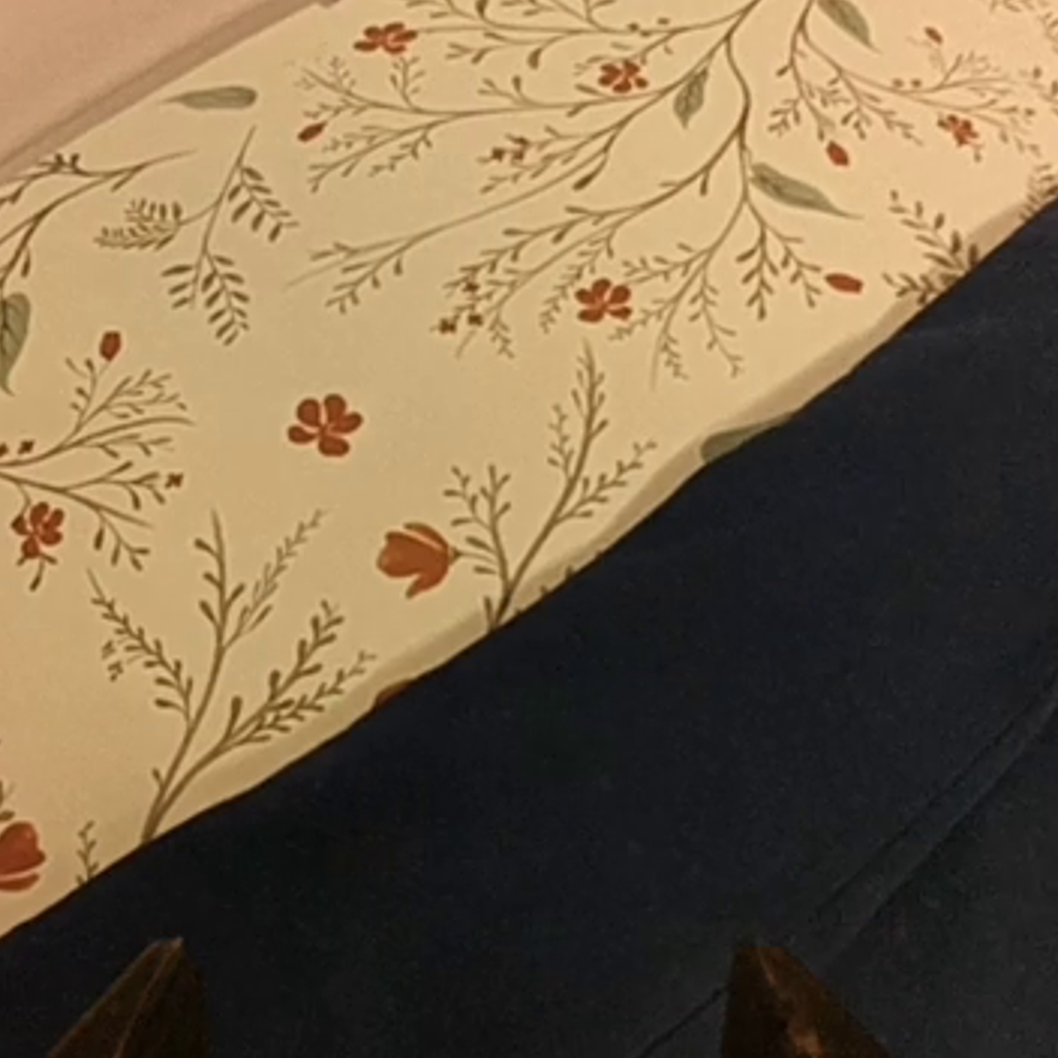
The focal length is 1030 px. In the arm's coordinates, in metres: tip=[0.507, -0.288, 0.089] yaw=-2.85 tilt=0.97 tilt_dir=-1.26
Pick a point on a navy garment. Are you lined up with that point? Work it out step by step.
Navy garment: pixel (1002, 692)
Spot straight below the gripper: (478, 1005)
Offset right in the picture ≈ 0.108 m
Offset up in the picture ≈ 0.054 m
Picture right, in the arm's axes = (cos(yaw), sin(yaw)) = (cos(-2.85), sin(-2.85)) = (-0.958, -0.287)
Picture up, in the arm's axes = (-sin(yaw), cos(yaw)) = (0.287, -0.958)
Move = offset right × picture right + offset up × picture up = 0.108 × (-0.958, -0.287) + 0.054 × (0.287, -0.958) = (-0.088, -0.083) m
Goal = tip + move = (0.507, -0.288) + (-0.088, -0.083) = (0.419, -0.371) m
Length of the move = √((-0.088)² + (-0.083)²) = 0.121 m
Lined up (within 0.02 m)? 0.121 ≥ 0.02, so no
